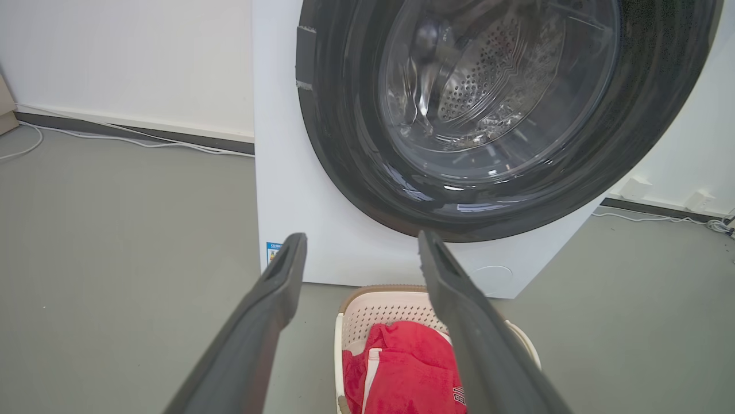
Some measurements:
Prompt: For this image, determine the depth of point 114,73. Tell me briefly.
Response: In camera coordinates, point 114,73 has a depth of 848 mm.

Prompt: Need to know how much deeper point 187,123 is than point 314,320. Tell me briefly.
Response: The camera's distance to point 187,123 is greater than its distance to point 314,320 by 379 mm.

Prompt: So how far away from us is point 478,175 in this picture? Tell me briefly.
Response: Seen from the camera, point 478,175 lies at a depth of 448 mm.

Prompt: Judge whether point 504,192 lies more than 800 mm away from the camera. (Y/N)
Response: N.

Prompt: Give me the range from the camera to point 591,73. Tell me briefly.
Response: Looking through the camera, point 591,73 is about 370 mm away.

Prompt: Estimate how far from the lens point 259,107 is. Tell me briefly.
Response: The distance from the camera to point 259,107 is 395 mm.

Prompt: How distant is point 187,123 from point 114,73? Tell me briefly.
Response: The actual distance between point 114,73 and point 187,123 is close to 245 mm.

